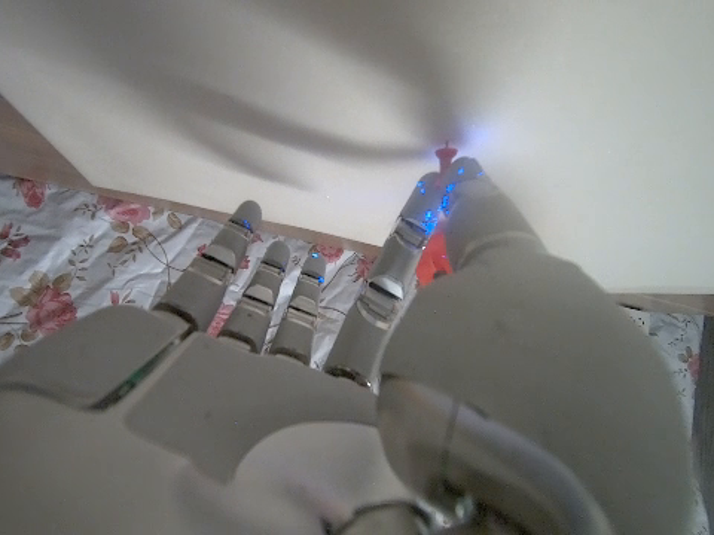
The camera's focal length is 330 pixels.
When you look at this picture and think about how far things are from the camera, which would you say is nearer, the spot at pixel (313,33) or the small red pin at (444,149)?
the spot at pixel (313,33)

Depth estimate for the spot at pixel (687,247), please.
24.6 centimetres

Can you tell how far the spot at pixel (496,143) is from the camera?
14.3 centimetres

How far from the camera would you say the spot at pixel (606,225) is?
22.2 centimetres

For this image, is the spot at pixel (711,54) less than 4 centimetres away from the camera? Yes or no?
no

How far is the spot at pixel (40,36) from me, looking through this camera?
10.2 centimetres

